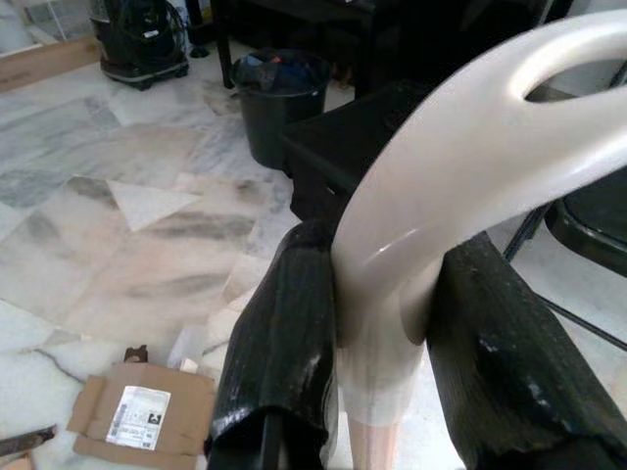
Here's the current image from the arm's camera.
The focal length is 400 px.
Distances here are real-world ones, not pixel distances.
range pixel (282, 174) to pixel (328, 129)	30.6 cm
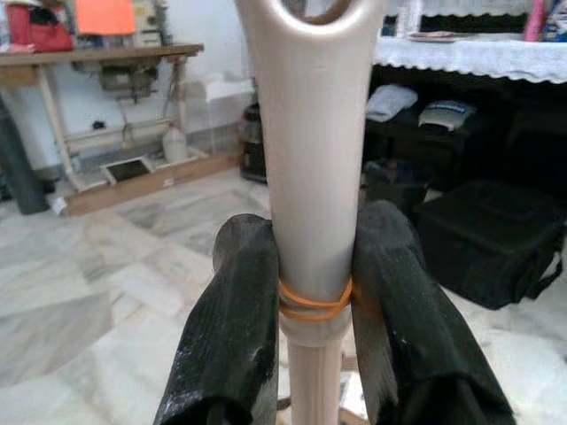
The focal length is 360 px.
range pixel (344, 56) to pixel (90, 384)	114.5 cm
